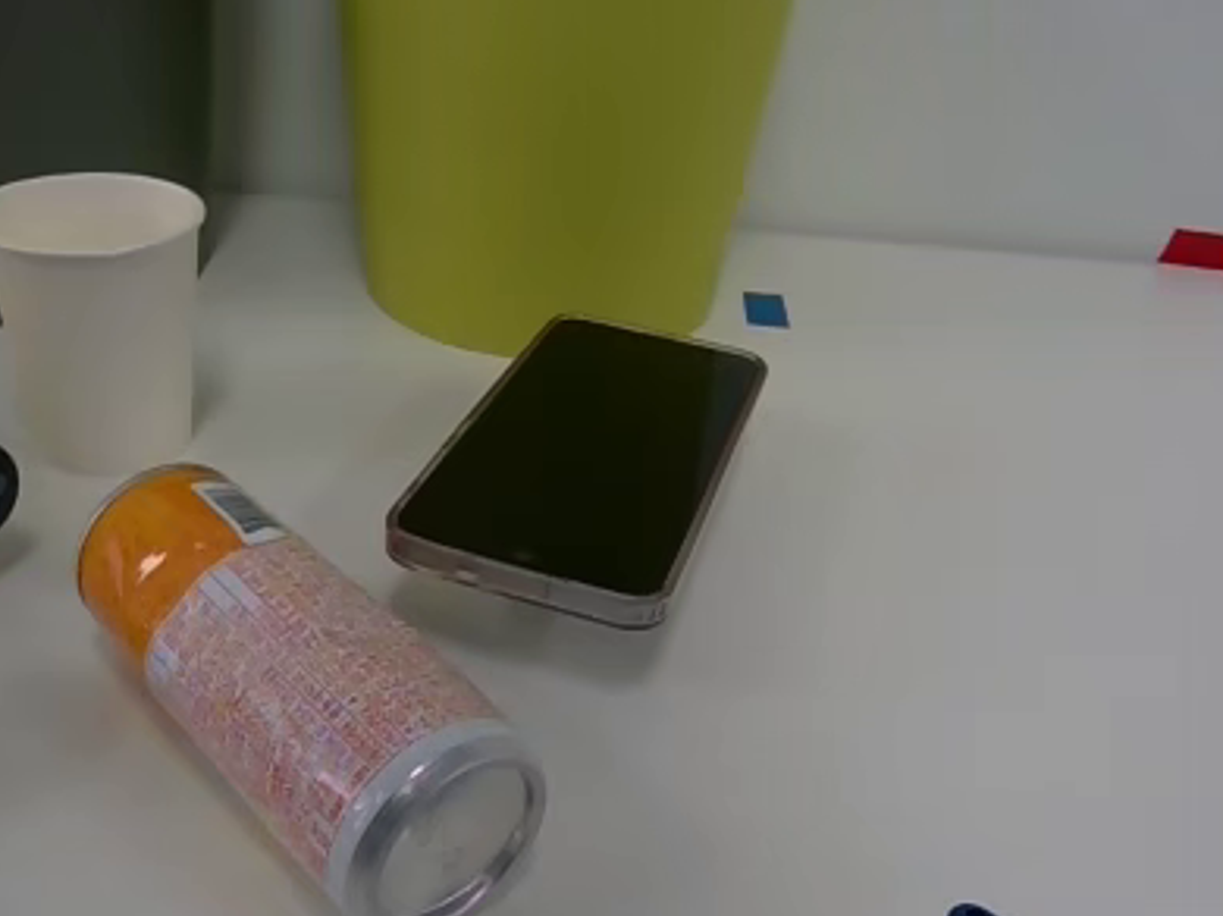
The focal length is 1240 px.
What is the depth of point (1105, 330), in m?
0.567
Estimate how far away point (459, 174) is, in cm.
46.4
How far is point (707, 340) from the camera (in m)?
0.531
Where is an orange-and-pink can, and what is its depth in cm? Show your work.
Position in the image: (305, 688)
Opposite edges: (216, 773), (391, 616)
Span in pixels = √((391 - 216)² + (773 - 616)²) = 235 px
Physical span ≈ 5.3 cm
Distance = focal length × physical span / span in pixels = 1240 × 5.3 / 235 = 28.0 cm
